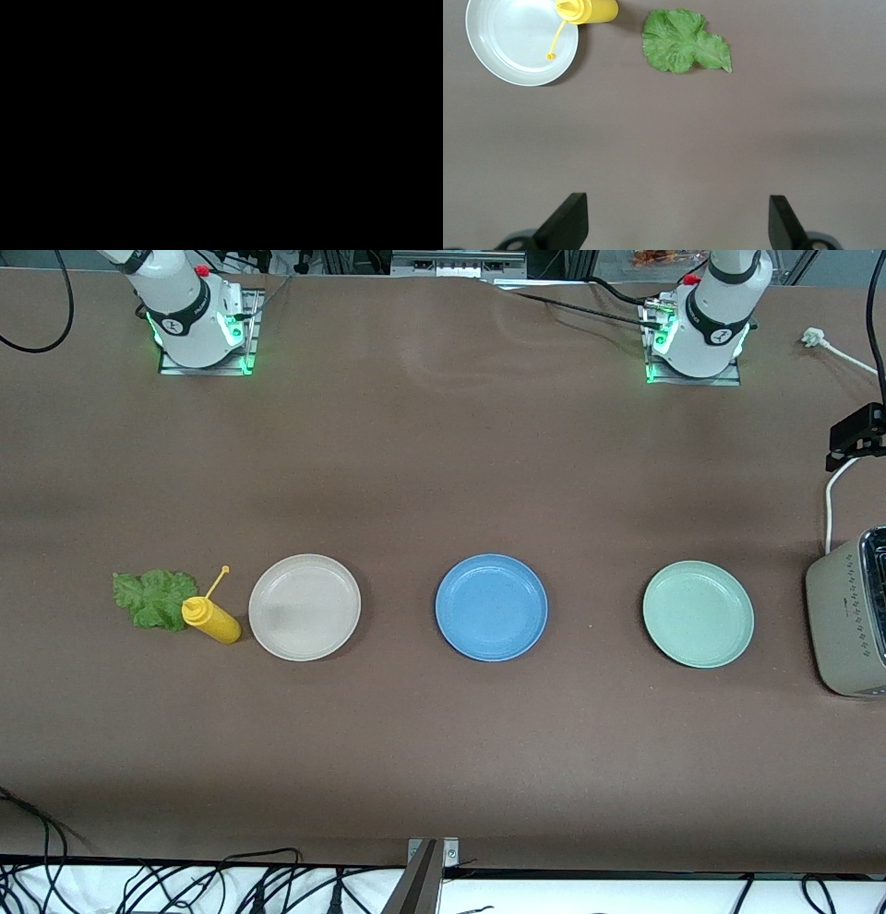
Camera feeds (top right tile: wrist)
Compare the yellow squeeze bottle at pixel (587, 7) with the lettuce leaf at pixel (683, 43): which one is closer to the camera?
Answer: The yellow squeeze bottle is nearer.
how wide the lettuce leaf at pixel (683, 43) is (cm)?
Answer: Somewhere near 14.4 cm.
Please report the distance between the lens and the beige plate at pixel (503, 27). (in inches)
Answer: Roughly 21.8 in.
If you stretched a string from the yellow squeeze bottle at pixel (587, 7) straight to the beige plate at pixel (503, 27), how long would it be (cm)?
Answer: Looks like 25.0 cm.
